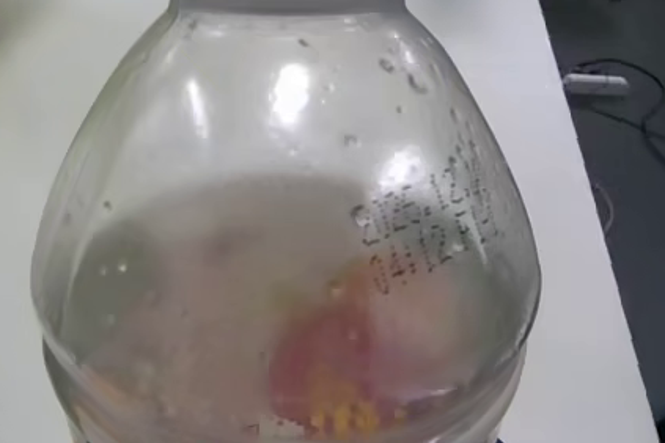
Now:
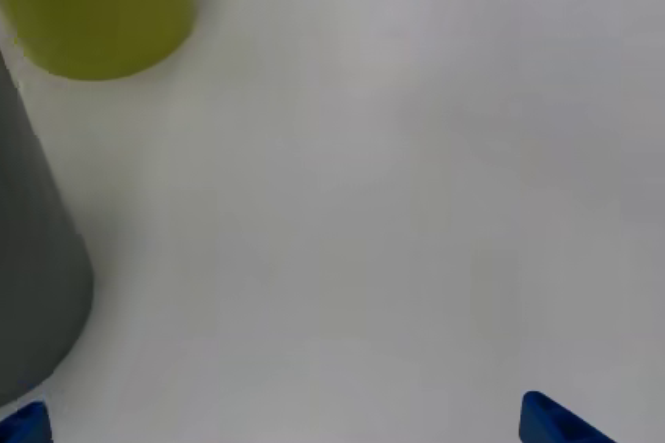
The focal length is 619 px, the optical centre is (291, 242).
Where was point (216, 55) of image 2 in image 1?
out of view
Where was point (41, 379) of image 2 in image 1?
out of view
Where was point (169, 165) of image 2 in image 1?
out of view
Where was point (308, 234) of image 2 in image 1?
[41, 341]
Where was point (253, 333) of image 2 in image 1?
out of view
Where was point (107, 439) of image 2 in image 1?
out of view
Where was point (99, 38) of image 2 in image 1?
out of view
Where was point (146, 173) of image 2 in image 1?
out of view
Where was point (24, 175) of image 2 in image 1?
out of view
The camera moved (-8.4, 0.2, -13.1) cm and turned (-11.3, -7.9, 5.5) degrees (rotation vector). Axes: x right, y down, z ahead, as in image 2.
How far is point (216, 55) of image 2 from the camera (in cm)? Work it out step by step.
In image 1: out of view, so can't triangulate
Estimated depth: about 52.6 cm
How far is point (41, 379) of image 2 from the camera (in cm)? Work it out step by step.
In image 1: out of view, so can't triangulate
Estimated depth: about 37.8 cm
